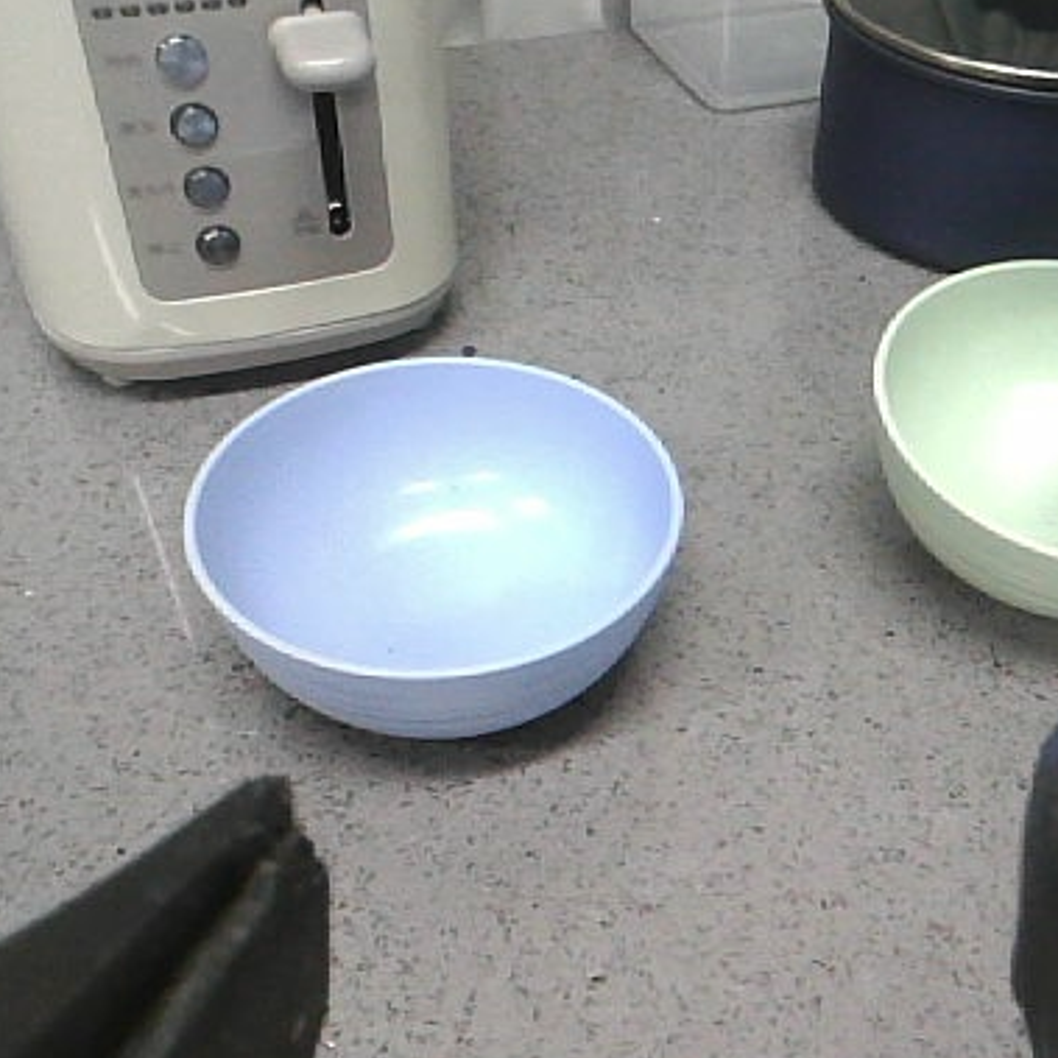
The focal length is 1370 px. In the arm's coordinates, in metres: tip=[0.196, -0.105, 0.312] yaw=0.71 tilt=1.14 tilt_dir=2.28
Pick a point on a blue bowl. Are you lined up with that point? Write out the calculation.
Blue bowl: at (431, 542)
Spot straight below the gripper: below the picture
Error right in the picture ≈ -0.078 m
Error up in the picture ≈ 0.254 m
Picture right, in the arm's axes = (cos(yaw), sin(yaw)) = (cos(0.71), sin(0.71)) = (0.758, 0.652)
Picture up, in the arm's axes = (-sin(yaw), cos(yaw)) = (-0.652, 0.758)
Move = error right · picture right + error up · picture up = -0.078 · (0.758, 0.652) + 0.254 · (-0.652, 0.758) = (-0.225, 0.142) m
New position = tip + move = (0.196, -0.105) + (-0.225, 0.142) = (-0.029, 0.037) m
Distance to move = √((-0.225)² + 0.142²) = 0.266 m
Lined up (within 0.02 m)? 0.266 ≥ 0.02, so no
